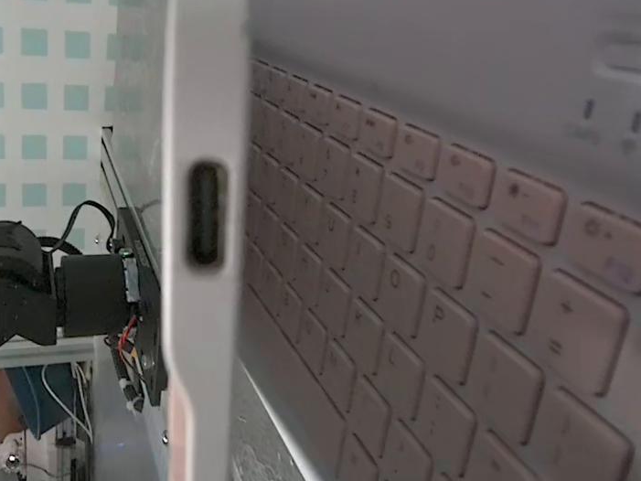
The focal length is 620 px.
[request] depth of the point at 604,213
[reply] 11.1 cm
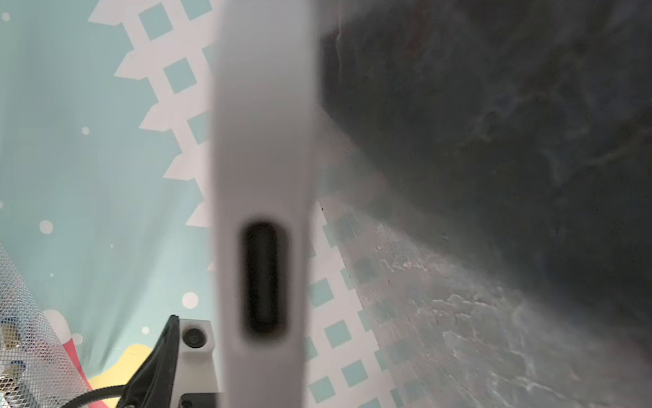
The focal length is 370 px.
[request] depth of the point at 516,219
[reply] 8.8 cm
